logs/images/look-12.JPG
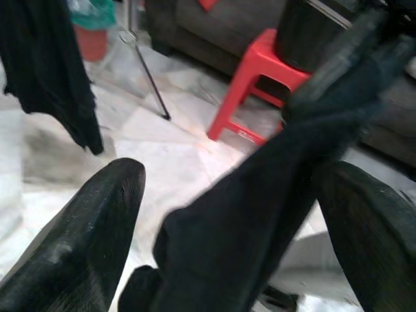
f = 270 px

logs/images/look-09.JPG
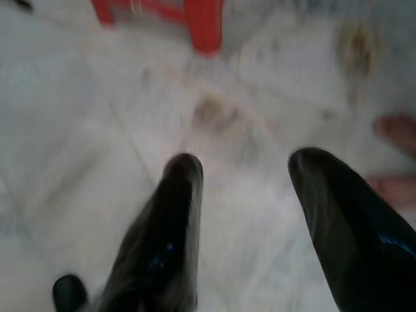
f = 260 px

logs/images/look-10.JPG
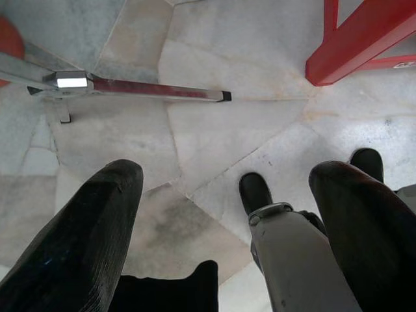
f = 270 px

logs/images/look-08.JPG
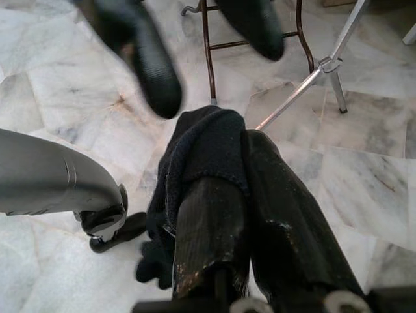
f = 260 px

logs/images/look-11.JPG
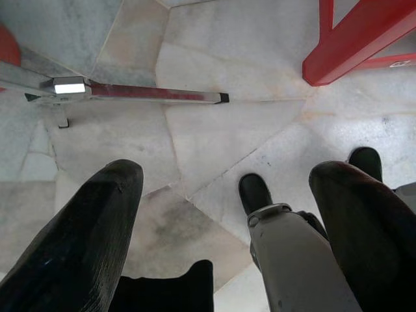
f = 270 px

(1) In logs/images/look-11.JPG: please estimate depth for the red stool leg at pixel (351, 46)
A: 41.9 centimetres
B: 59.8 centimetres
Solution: A
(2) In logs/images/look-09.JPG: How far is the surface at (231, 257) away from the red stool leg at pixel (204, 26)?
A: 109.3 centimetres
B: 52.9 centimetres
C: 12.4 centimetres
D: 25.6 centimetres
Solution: B
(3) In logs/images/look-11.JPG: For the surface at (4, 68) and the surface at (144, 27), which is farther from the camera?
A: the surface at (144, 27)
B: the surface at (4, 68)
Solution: A
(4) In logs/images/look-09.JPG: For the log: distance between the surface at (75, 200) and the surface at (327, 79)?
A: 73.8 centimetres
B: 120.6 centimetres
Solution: A
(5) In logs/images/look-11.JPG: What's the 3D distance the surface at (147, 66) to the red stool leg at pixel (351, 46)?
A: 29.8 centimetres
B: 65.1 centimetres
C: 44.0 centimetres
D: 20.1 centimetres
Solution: C
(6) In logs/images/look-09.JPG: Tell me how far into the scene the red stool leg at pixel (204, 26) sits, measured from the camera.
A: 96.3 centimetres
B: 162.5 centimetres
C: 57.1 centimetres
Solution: C
